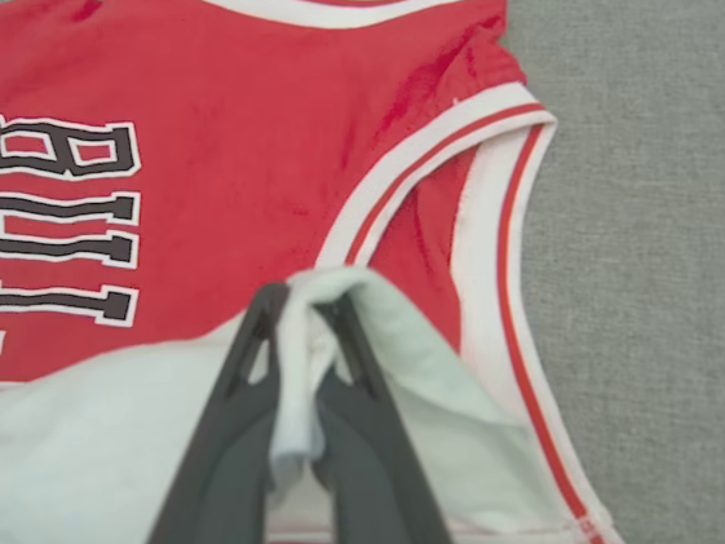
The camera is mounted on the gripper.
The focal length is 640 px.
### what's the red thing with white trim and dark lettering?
a sleeveless jersey

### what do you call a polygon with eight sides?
a polygon with eight sides is called an octagon.

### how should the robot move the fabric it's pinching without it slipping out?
keep a firm grip and lift slowly

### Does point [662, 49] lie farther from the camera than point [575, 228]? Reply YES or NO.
YES.

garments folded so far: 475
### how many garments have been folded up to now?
475 garments

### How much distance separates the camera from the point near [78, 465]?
0.116 meters.

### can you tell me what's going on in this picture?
a dark two-fingered gripper is pinching a fold of whitish fabric on a red and white sleeveless top, which is lying on a grey surface.

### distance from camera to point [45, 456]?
0.117 meters.

